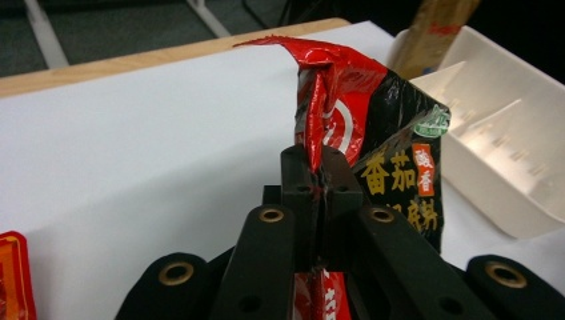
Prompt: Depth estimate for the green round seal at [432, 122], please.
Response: About 16.4 centimetres.

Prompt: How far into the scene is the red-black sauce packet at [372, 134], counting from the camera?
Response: About 14.1 centimetres.

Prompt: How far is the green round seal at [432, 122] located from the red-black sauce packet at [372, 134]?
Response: About 4.8 centimetres.

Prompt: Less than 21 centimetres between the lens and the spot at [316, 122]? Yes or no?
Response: Yes.

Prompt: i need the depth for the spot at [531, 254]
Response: About 27.3 centimetres.

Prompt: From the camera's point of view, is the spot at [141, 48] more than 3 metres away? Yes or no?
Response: No.

